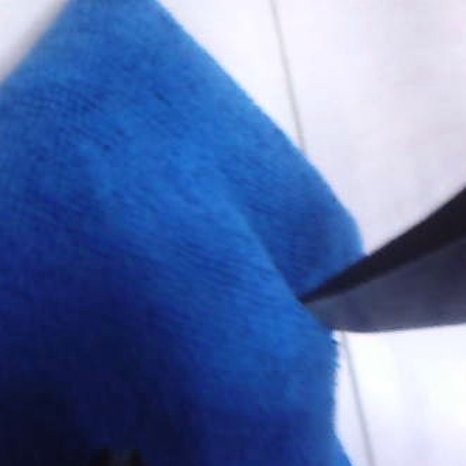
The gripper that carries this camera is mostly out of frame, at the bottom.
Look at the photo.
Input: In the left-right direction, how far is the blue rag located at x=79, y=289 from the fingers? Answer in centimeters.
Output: Left by 1.0 centimeters.
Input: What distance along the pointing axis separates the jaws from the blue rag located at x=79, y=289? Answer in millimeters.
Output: 33 millimeters.
